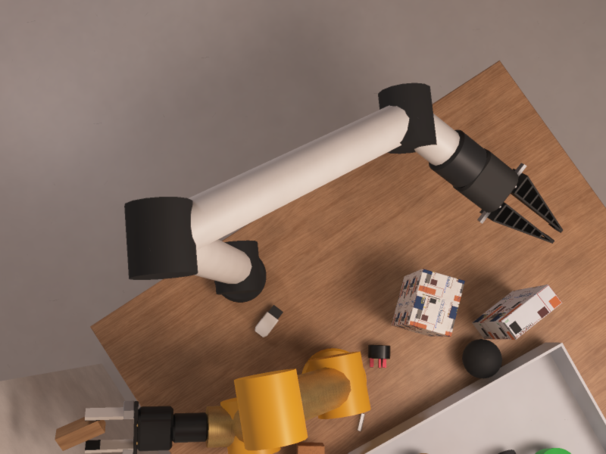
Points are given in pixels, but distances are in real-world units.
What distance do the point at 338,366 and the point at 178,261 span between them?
494 millimetres

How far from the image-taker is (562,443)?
4.322ft

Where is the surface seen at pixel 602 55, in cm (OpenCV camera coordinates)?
(93.1, -53.3, 235.9)

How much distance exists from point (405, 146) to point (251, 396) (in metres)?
0.376

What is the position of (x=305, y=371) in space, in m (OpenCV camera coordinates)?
(0.004, 0.245, 1.281)

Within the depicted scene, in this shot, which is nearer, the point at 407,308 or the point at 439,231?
the point at 407,308

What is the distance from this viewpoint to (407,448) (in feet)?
4.273

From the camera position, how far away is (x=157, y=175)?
2.235m

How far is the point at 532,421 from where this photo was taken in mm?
1320

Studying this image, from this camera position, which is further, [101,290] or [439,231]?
[101,290]

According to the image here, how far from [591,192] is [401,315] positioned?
0.438m

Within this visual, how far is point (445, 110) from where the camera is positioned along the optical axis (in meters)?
1.395

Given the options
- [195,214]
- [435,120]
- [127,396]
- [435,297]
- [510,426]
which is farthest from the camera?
[127,396]

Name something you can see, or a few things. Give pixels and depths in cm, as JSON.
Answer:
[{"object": "ball", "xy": [482, 359], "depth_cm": 126.8}, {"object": "block", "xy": [78, 432], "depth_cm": 115.7}]

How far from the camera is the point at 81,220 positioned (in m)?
2.204

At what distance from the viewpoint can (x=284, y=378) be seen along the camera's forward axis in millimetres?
981

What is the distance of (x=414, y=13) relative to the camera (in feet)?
7.700

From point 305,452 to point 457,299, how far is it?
1.174 feet
